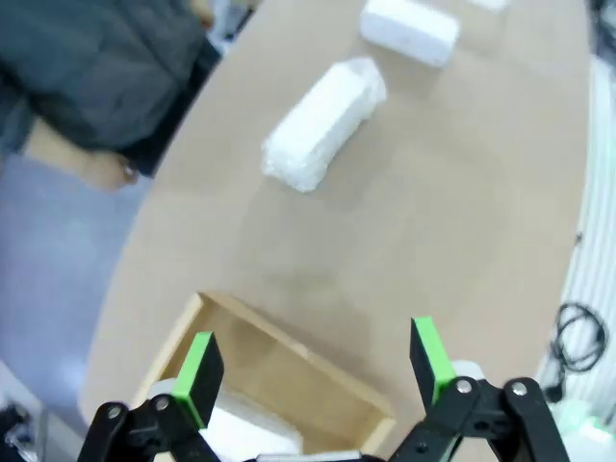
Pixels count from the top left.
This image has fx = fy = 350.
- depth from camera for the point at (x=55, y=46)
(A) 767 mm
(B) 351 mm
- (B)
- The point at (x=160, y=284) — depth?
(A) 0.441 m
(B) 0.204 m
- (A)
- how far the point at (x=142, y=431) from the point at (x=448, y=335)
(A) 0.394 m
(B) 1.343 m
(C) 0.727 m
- (A)
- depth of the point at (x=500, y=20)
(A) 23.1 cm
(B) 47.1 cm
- (B)
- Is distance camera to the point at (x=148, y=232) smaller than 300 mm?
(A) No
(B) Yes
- (A)
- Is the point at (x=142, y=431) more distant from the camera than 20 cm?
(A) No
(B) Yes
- (A)
